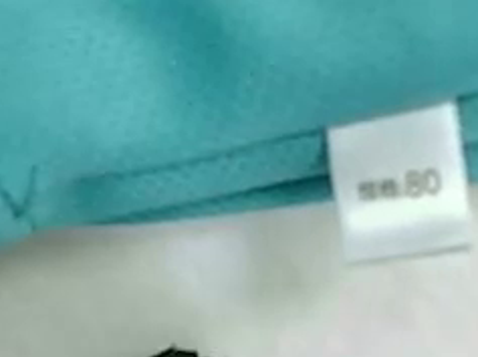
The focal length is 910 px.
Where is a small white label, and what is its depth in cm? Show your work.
Pixel: (396, 164)
Edges: (390, 117), (409, 254)
Size in the image = √((409 - 390)² + (254 - 117)²) = 138 px
True size ≈ 1.6 cm
Depth = focal length × true size / size in the image = 910 × 1.6 / 138 = 10.6 cm
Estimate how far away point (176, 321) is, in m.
0.124
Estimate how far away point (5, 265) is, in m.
0.124
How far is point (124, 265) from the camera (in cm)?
12.2
